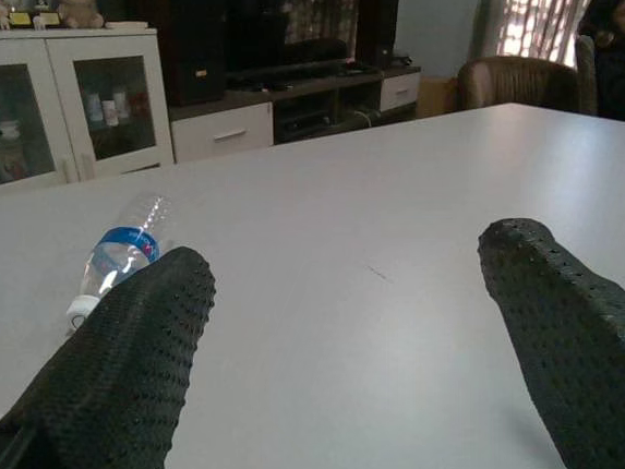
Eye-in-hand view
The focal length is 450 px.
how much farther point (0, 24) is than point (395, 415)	93.7 cm.
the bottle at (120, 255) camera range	35.5 cm.
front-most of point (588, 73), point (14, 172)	Point (14, 172).
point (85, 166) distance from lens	127.0 cm.
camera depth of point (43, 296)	37.2 cm.
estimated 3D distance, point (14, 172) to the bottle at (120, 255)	104.0 cm.
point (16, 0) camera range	123.3 cm.
